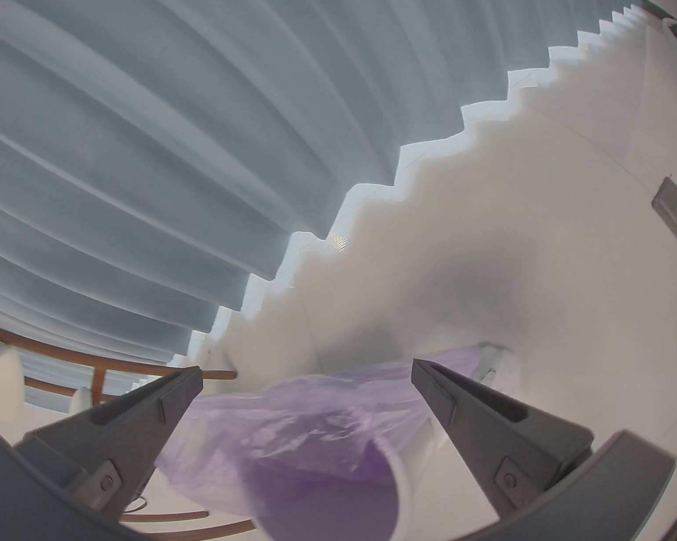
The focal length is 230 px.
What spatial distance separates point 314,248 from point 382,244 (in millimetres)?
184

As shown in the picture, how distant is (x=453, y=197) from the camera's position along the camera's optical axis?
44.4 cm

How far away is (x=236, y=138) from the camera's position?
351 millimetres

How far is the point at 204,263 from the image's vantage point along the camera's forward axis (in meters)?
0.521

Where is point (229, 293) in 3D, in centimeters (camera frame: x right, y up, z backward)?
(-30.3, -6.6, -59.1)

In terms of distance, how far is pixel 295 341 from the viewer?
51.3cm

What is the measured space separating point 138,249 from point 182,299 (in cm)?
21.7

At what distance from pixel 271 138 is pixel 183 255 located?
344 mm

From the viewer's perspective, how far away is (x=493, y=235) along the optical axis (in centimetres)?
38.0

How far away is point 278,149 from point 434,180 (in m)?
0.344

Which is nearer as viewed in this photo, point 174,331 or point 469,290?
point 469,290

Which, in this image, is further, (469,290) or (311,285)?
(311,285)

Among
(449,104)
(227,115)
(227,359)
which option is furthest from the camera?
(227,359)

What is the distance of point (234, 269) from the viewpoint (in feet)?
1.906

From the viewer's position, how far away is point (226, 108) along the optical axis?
0.310 meters

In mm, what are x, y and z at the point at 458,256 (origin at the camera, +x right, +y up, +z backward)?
(223, 24, -402)

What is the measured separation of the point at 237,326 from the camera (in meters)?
0.632

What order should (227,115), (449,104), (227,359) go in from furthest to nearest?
(227,359), (449,104), (227,115)

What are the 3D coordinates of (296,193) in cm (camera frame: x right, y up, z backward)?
(-9.2, 17.3, -48.6)

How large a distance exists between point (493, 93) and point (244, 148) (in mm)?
646

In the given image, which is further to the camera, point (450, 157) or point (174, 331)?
point (174, 331)

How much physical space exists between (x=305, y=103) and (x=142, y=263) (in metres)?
0.502

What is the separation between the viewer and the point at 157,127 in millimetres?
281
